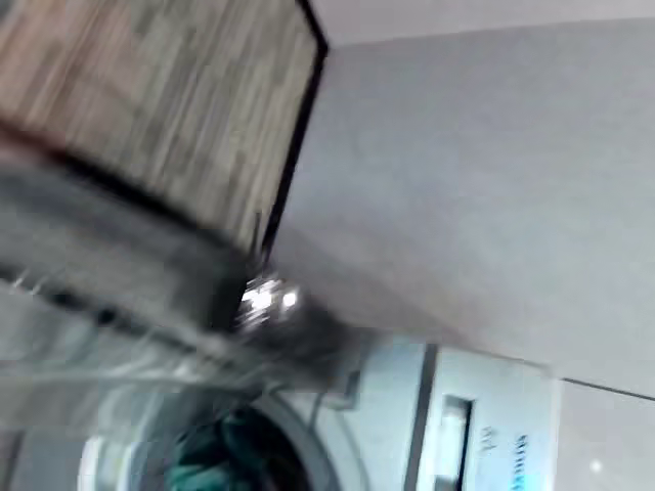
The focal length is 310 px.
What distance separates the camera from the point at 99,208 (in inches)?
4.08

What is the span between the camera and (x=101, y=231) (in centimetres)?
9.9

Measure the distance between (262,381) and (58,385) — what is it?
82 mm

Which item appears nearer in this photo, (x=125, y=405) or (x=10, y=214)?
(x=10, y=214)

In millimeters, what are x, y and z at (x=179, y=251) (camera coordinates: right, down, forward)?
(-61, -1, 121)

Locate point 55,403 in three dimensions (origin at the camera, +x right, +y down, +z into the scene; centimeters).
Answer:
(-11.6, 6.2, 12.7)

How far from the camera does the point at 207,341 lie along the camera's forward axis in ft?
0.415

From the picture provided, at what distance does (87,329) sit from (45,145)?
8.9cm

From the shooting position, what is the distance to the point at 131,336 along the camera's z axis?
123 millimetres

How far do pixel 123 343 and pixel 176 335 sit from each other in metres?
0.027

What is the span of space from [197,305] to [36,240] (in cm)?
5.1

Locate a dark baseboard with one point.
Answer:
(297,133)

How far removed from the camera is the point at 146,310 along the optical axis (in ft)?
0.355

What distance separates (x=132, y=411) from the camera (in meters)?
0.146

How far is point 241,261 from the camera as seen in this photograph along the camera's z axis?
13.9cm

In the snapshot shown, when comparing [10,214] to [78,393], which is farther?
[78,393]

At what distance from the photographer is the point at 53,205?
0.092 meters
